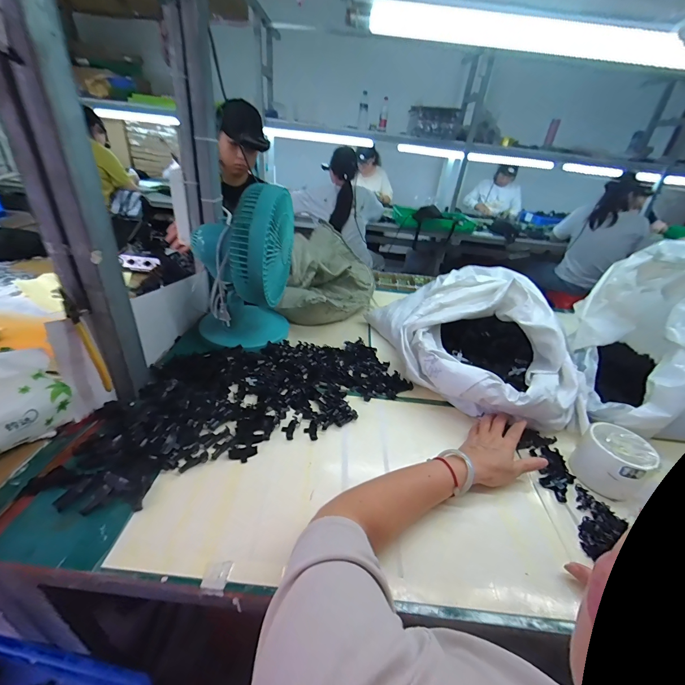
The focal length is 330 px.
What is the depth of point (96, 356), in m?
0.470
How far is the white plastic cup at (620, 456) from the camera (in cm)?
49.3
